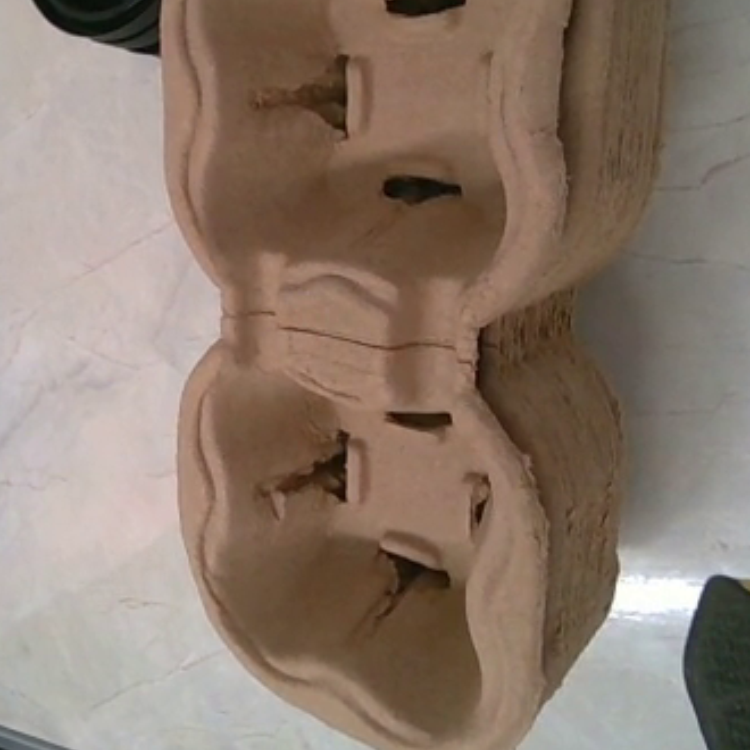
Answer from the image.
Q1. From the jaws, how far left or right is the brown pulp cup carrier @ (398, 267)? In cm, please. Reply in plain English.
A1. I'd say 3.1 centimetres right.

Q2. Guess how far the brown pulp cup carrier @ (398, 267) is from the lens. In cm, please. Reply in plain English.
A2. 20.2 centimetres, roughly.

